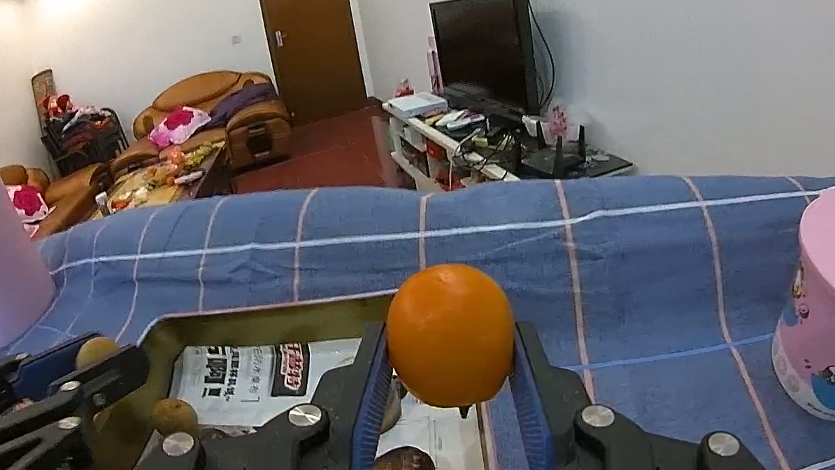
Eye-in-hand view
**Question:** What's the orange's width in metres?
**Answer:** 0.033

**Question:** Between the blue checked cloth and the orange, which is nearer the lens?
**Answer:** orange

